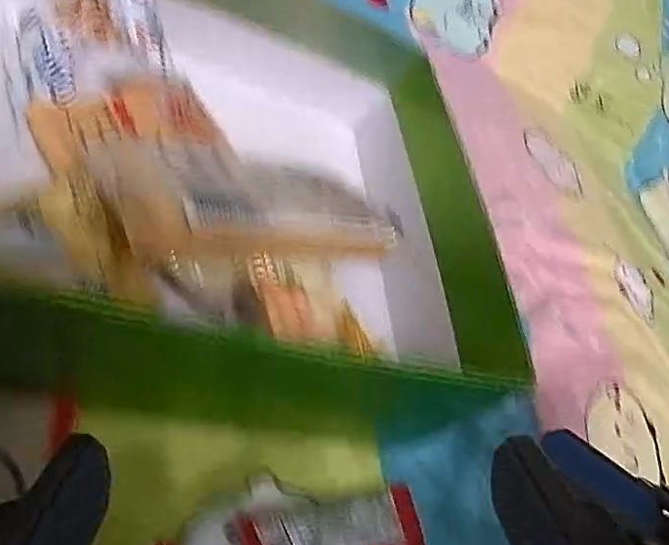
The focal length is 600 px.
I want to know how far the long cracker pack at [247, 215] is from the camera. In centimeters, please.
The depth is 17.3 cm.
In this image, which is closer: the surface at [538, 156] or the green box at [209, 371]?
The green box at [209, 371] is closer to the camera.
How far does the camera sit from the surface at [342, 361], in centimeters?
About 16.4 cm from the camera.
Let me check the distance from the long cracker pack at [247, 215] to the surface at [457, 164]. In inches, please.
Just about 5.2 in.
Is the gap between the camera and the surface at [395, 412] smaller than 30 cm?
Yep.
